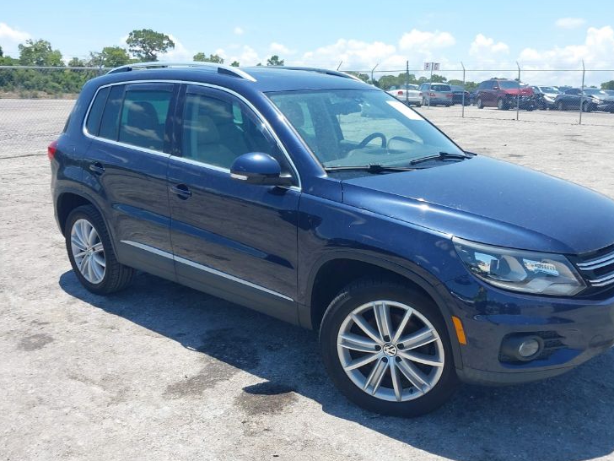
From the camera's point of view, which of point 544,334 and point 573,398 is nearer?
point 544,334

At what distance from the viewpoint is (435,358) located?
336 centimetres

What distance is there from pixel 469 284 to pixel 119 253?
119 inches

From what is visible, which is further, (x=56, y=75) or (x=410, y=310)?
(x=56, y=75)

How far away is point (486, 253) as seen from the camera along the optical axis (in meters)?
3.13

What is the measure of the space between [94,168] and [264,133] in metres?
1.81

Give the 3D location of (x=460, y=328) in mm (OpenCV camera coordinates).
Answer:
(766, 492, 3171)

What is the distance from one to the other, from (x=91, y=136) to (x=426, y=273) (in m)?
3.28

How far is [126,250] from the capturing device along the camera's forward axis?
5007 millimetres

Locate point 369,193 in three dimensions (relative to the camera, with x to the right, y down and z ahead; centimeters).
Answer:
(35, -20, 354)

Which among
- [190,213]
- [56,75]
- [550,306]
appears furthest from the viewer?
[56,75]

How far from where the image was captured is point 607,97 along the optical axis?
31.5 m

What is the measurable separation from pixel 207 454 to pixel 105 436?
0.60 m

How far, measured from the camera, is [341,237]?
11.5 feet

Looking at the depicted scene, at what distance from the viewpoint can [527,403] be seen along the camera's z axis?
12.1 feet

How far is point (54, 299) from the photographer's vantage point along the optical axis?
5479 mm

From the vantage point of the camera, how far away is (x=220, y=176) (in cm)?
418

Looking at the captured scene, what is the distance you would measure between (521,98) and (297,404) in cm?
3141

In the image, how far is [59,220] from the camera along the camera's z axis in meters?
5.72

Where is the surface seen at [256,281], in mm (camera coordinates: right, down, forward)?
(-319, 325, 4074)

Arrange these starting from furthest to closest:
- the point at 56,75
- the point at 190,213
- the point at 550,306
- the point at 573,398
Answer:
the point at 56,75, the point at 190,213, the point at 573,398, the point at 550,306

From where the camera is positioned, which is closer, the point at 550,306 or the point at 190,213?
the point at 550,306

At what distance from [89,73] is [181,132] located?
2070 centimetres
